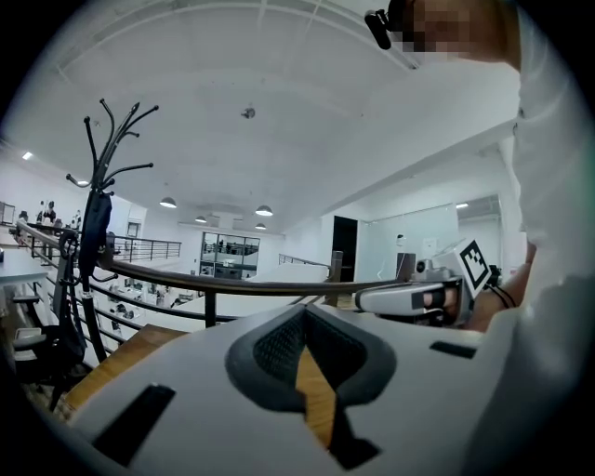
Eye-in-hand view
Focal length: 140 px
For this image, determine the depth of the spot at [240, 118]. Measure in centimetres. 213 centimetres.
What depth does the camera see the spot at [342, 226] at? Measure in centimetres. Approximately 410 centimetres.
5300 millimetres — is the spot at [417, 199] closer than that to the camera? yes
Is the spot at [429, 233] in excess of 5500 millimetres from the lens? no
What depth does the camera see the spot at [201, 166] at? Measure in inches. The camera is 139 inches from the spot at [201, 166].
